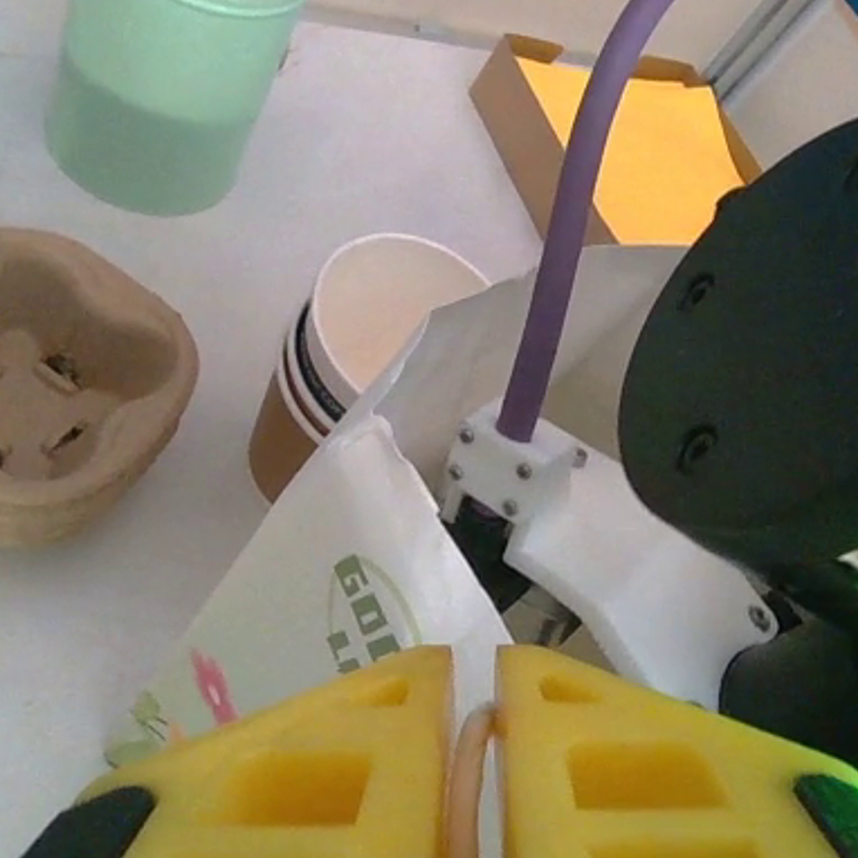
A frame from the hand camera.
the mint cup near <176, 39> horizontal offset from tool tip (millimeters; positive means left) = 129
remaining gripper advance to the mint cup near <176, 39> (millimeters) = 341
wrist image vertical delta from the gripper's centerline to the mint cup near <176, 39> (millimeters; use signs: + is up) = 32
